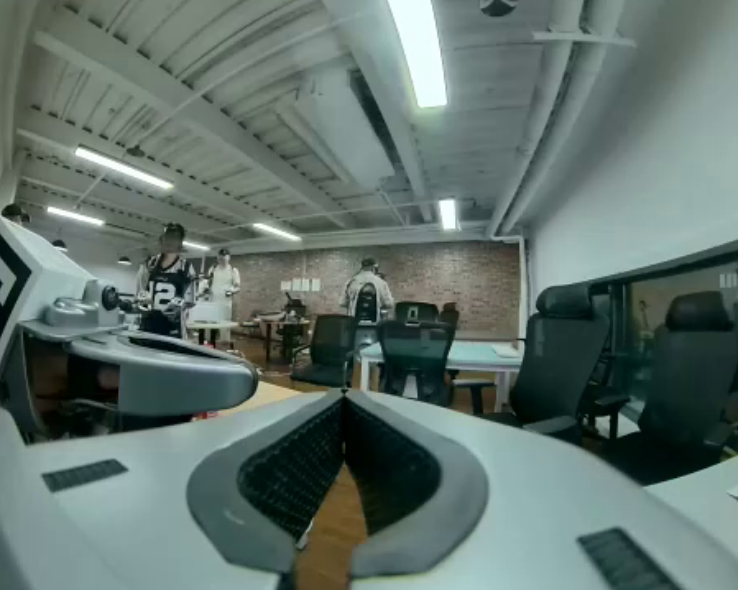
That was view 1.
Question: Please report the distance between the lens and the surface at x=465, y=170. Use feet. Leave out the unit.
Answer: 9.5

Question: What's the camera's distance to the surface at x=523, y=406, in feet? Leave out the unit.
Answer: 3.7

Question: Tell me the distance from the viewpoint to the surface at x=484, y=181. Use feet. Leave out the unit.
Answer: 10.3

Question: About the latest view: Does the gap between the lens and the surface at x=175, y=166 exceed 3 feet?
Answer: Yes

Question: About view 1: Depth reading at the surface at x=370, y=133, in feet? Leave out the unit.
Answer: 6.3

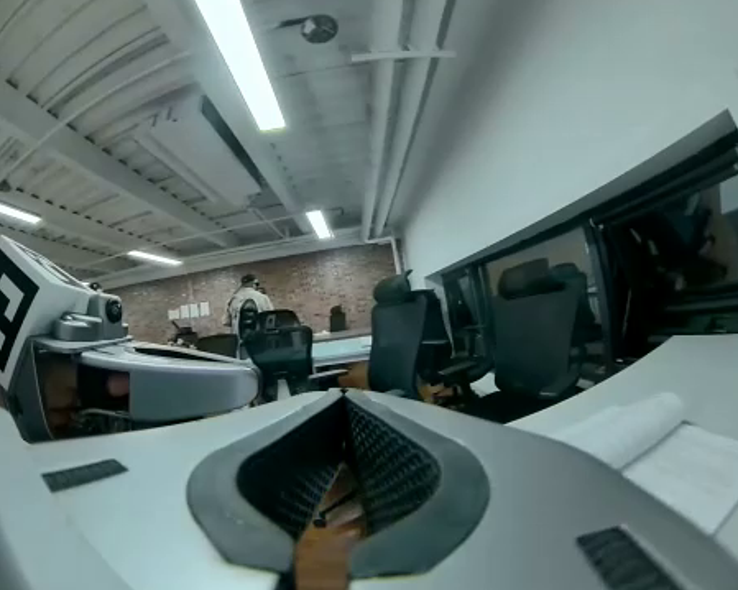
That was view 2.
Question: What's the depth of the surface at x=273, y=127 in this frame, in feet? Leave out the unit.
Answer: 4.4

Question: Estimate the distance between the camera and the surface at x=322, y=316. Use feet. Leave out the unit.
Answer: 14.0

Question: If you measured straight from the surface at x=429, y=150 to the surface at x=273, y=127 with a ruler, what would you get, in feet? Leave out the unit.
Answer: 5.7

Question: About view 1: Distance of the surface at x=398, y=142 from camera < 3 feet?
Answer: No

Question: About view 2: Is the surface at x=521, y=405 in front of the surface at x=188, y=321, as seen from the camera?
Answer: Yes

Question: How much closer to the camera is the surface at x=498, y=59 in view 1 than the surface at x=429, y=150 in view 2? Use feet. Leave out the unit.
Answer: 3.6

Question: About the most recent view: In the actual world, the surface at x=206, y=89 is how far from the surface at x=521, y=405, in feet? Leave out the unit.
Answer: 8.7

